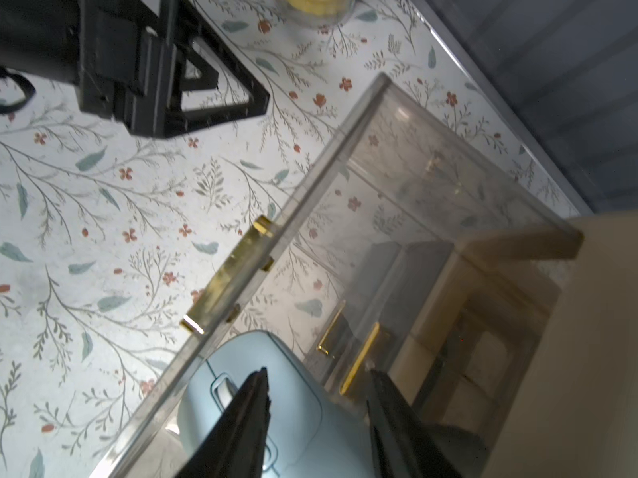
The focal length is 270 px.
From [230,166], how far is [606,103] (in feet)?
1.455

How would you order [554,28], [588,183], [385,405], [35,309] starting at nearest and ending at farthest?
[385,405] → [35,309] → [554,28] → [588,183]

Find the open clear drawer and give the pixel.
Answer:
(334,156)

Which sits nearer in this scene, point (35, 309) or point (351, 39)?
point (35, 309)

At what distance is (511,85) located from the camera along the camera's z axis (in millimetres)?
370

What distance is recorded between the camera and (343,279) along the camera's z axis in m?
0.314

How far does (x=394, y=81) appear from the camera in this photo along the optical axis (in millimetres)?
341

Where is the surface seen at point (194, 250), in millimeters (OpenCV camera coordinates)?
(-135, 12, 290)

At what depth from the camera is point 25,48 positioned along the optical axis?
12.6cm

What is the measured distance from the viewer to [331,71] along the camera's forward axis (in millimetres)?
329

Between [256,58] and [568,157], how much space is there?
0.443 meters

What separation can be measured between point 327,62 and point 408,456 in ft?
1.201

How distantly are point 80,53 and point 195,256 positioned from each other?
189 mm

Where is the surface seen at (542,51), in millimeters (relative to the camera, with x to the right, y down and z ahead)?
(273, -214, 322)

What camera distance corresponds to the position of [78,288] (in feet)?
0.887

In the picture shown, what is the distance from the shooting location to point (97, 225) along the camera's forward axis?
27.7 centimetres

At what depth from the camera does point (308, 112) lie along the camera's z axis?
0.321 meters

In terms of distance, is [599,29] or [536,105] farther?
[536,105]
